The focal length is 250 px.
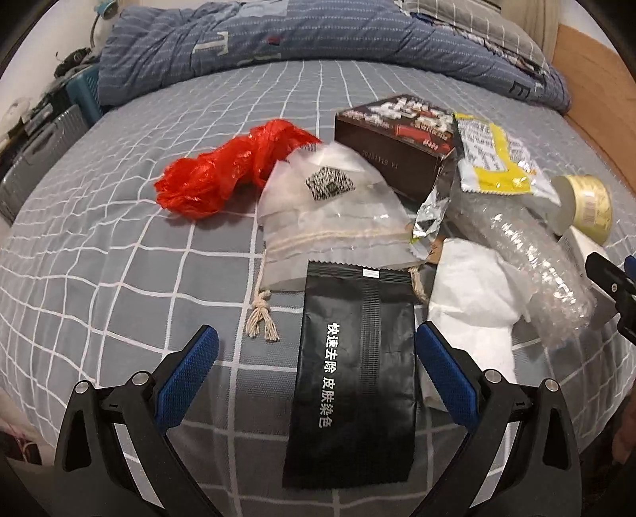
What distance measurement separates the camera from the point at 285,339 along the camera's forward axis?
0.413 feet

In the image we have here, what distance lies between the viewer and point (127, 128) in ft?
1.199

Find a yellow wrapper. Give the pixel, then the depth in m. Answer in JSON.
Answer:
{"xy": [491, 158], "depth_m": 0.135}

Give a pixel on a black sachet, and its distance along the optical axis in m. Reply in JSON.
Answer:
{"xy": [353, 377], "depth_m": 0.104}

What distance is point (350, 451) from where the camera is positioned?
0.084m

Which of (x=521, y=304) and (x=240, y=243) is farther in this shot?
(x=240, y=243)

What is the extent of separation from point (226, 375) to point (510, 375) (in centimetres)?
15.8

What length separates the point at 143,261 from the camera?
148 millimetres

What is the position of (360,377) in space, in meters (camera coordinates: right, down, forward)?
(0.021, 0.054, 0.104)

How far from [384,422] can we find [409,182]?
151 mm

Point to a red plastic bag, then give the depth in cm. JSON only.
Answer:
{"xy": [235, 167], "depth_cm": 14.5}

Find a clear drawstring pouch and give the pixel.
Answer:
(329, 222)

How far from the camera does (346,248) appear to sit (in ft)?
0.451

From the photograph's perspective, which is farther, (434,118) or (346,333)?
(434,118)

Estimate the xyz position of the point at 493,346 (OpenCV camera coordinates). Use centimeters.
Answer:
(9.9, 4.8, 10.4)

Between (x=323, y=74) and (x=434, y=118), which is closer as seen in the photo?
(x=434, y=118)

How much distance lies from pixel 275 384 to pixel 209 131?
12.30 inches

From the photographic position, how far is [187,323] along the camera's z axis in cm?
12.7

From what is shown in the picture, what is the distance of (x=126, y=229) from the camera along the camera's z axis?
0.171 metres

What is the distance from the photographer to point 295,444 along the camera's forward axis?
0.284 ft

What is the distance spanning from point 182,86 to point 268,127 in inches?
27.53

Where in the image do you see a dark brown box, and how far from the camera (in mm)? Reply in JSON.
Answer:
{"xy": [397, 135], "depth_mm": 145}
